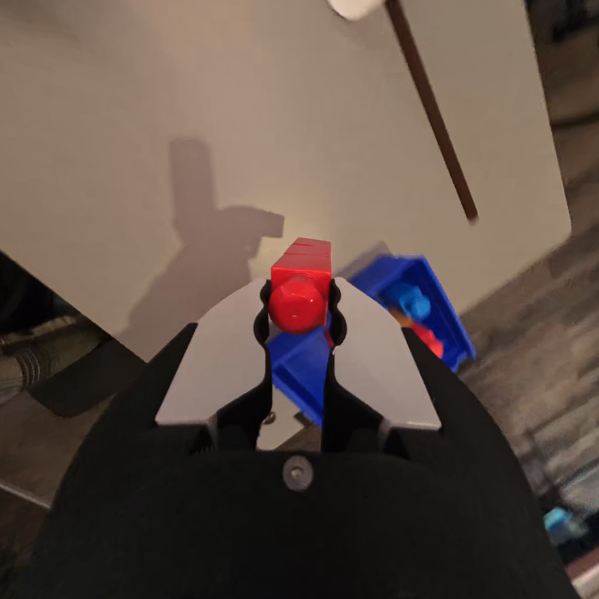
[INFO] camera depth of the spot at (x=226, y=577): 3.7 cm.
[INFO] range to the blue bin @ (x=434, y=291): 36.6 cm.
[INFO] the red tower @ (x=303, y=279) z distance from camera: 12.3 cm.
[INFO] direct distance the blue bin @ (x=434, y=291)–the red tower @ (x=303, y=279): 31.2 cm.
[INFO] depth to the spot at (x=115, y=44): 28.3 cm.
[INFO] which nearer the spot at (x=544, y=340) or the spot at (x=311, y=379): The spot at (x=311, y=379).
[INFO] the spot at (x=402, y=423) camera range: 6.2 cm.
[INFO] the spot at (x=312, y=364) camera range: 47.4 cm.
